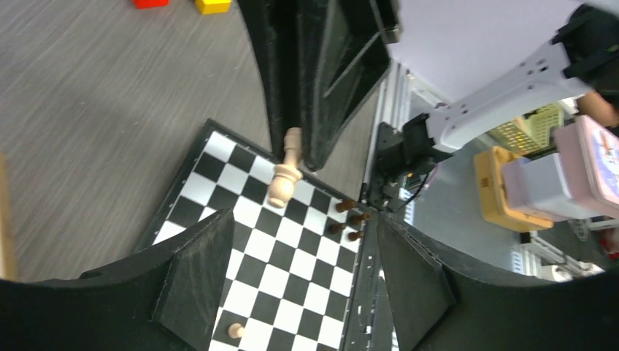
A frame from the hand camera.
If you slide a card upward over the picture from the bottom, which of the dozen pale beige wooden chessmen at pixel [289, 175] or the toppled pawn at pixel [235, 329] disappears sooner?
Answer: the toppled pawn
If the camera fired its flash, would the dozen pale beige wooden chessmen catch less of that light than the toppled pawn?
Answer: no
